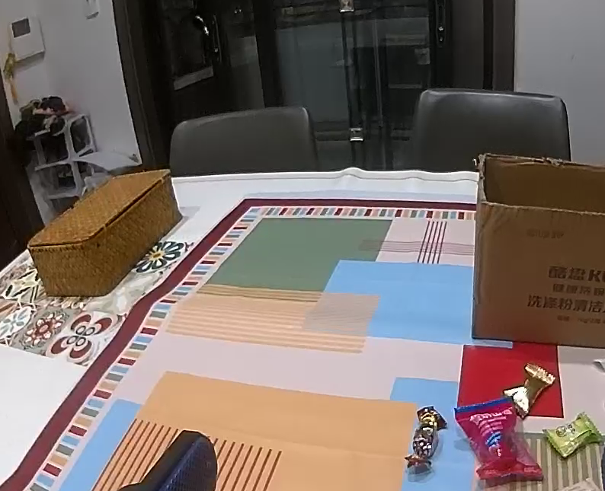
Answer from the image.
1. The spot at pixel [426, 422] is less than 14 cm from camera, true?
no
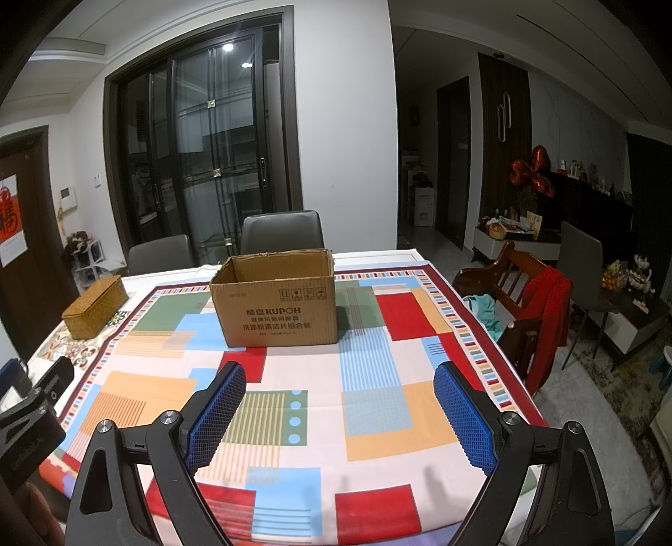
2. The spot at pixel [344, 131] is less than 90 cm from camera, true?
no
